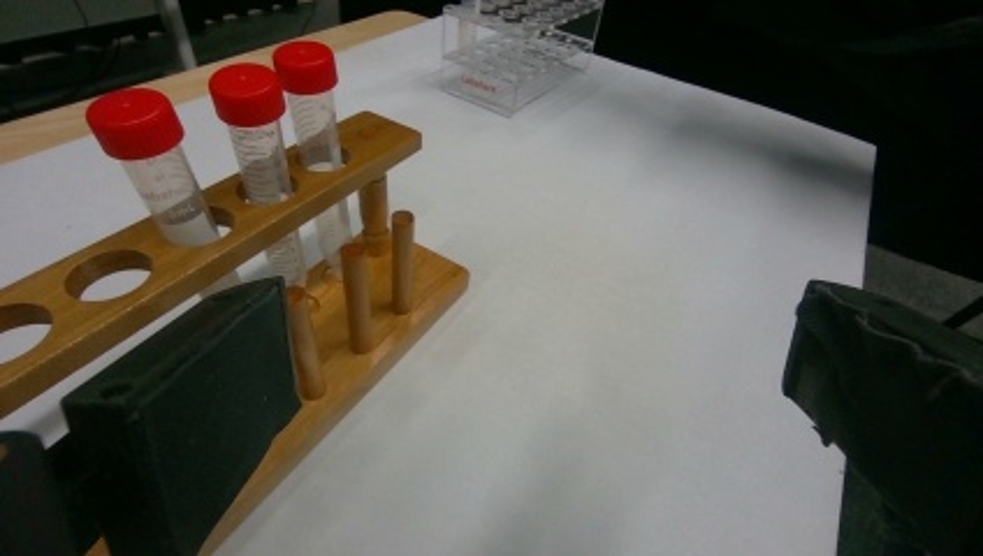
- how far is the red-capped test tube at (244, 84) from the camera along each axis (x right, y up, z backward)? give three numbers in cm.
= (-7.6, 6.0, -15.3)
